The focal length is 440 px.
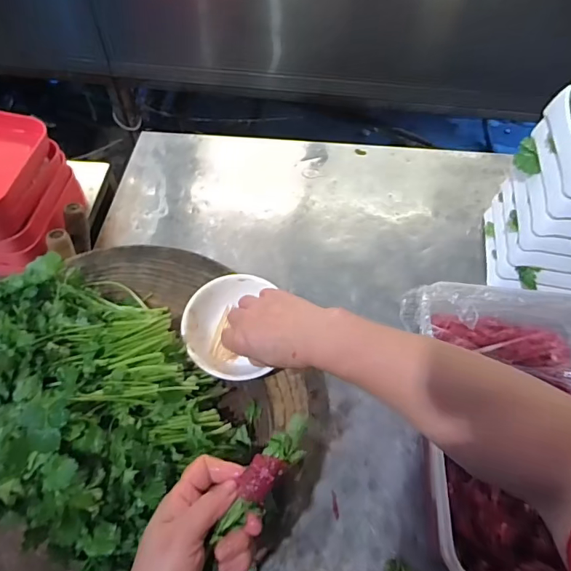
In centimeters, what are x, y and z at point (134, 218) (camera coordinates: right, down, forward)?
(-26.6, -12.1, 74.3)

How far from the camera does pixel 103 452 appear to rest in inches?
15.26

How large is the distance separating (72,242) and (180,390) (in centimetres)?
32.5

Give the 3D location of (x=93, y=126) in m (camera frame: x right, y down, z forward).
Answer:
(-0.842, -0.701, 1.797)

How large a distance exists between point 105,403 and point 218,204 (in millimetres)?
435

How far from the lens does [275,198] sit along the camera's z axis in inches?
30.63

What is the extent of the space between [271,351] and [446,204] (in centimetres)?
50.1

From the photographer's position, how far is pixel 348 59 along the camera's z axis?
1.79 m

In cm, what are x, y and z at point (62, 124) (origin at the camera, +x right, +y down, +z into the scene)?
(-94.2, -68.4, 172.1)

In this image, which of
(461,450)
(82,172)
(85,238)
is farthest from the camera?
(82,172)

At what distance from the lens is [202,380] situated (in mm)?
467

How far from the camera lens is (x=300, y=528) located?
536mm

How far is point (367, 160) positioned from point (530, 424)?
24.10 inches

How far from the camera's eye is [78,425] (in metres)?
0.38

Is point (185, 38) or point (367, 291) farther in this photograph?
point (185, 38)

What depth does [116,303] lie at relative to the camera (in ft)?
1.74

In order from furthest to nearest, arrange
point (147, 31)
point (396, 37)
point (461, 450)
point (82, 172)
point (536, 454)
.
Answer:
point (396, 37), point (147, 31), point (82, 172), point (461, 450), point (536, 454)

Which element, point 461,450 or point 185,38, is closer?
point 461,450

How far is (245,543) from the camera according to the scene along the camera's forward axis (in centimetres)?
35.2

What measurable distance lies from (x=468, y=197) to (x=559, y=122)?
0.25 metres

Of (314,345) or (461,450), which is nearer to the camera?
(461,450)

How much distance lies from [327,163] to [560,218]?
1.323 ft

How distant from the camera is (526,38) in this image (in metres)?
1.46
